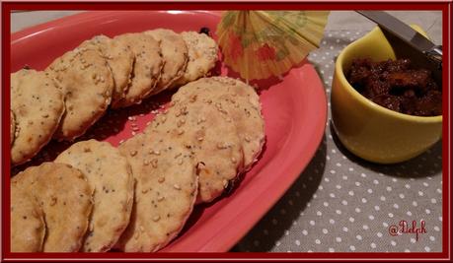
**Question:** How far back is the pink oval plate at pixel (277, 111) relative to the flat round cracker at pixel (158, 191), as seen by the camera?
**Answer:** About 7.6 cm further away.

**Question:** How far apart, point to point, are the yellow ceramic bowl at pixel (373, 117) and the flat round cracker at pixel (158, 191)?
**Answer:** 13.6 cm or so.

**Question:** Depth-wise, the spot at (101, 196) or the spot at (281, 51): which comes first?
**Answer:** The spot at (101, 196) is nearer.

